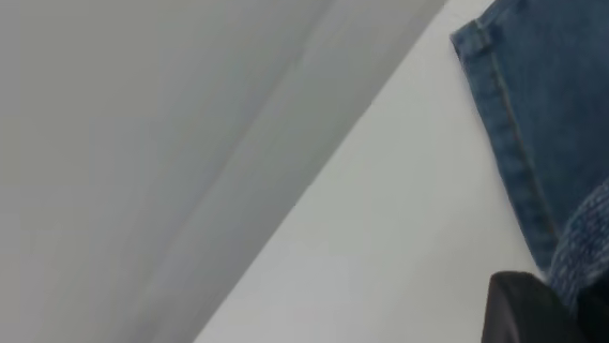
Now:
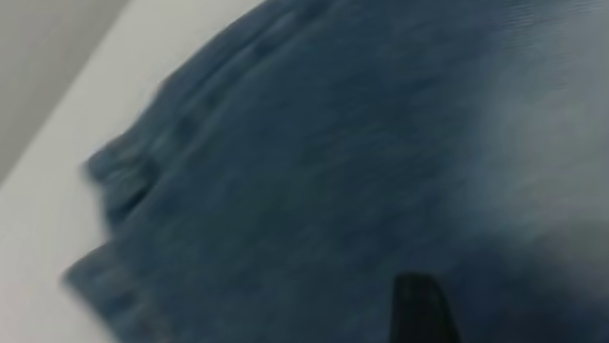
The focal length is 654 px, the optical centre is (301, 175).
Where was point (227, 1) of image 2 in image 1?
out of view
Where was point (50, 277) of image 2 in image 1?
[434, 110]
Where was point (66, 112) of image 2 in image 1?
[442, 20]
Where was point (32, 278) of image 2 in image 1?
[422, 113]
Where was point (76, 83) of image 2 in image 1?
[449, 3]
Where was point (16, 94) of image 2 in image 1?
[409, 16]
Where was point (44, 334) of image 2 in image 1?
[431, 141]
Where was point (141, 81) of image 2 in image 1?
out of view
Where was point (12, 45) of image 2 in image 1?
out of view
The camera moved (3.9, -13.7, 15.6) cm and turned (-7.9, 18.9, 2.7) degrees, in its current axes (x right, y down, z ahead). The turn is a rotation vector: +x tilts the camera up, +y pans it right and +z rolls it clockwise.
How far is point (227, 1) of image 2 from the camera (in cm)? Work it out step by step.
In image 1: out of view, so can't triangulate
Depth ~ 24.7 cm
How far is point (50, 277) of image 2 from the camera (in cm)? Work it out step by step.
In image 1: (434, 110)
Lens distortion: small
With the camera's turn undone = (434, 110) rotated by (7.9, -18.9, -2.7) degrees = (211, 16)
Parallax in y = 16 - 277 = -261 px
Pixels from centre = 16 - 175 = -159 px
Depth = (focal length * move down - pixels from centre * move ahead) / parallax = (654 * (-13.7) - (-159) * 15.6) / (-261) = (-8959.8 - (-2480.4)) / (-261) = -6479.4 / (-261) = 24.8 cm
